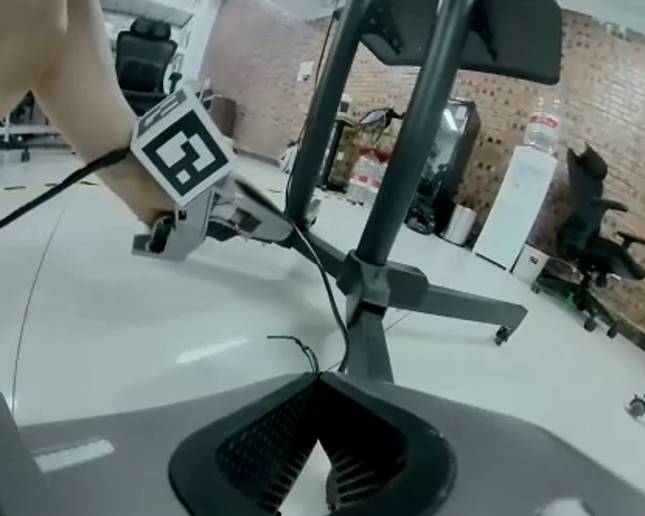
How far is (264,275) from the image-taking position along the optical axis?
0.498 meters

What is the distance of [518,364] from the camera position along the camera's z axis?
0.433 m

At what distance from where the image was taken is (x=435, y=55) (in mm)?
231

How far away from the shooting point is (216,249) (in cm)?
53.7

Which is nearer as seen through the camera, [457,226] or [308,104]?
[457,226]

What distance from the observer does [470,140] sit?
1.618 m

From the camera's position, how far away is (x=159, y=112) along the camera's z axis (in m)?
0.153

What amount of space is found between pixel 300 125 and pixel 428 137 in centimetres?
335.5

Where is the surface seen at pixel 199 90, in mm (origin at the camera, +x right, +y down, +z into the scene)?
(-3153, -4339, 4891)

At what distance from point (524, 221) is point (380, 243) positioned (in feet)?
5.252

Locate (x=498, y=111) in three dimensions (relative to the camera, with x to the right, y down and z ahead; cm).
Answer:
(148.3, -124.0, 152.1)

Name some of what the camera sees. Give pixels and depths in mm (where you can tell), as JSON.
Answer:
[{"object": "stand", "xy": [417, 100], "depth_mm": 262}, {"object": "cable", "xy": [328, 294]}]

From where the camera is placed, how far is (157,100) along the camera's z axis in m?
1.232

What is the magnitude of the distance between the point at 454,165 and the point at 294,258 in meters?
1.631

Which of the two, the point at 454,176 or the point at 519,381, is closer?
the point at 519,381

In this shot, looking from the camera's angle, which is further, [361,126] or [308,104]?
[308,104]

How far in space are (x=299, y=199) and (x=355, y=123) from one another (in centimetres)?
202.4

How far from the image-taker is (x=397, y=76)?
6.793 ft
